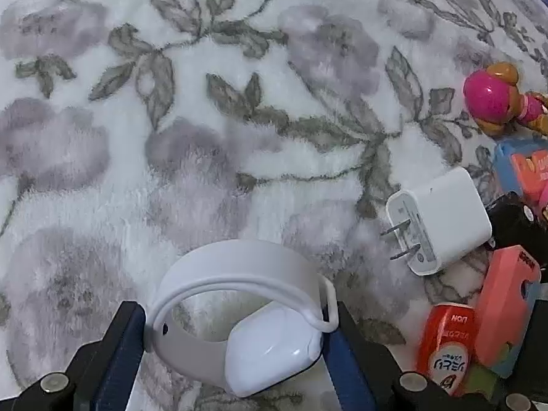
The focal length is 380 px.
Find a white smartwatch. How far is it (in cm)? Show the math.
Location: (277, 341)
Edges: (163, 277), (320, 351)
Apparent size = sqrt((320 - 163)**2 + (351 - 277)**2) = 174 px
Physical size ~ 5.2 cm
Depth = focal length * physical size / apparent size = 380 * 5.2 / 174 = 11.4 cm
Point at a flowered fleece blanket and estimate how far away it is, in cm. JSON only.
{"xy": [160, 34], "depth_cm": 18.6}
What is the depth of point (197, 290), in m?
0.104
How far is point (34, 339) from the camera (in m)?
0.140
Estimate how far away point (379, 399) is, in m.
0.070
